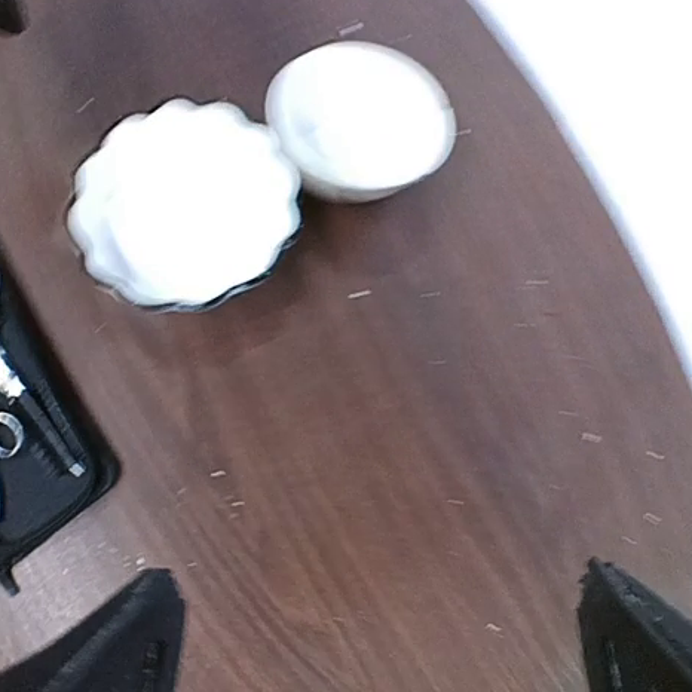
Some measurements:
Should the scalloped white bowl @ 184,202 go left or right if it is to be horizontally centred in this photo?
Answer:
right
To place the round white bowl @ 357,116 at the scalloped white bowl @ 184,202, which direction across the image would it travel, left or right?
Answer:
left
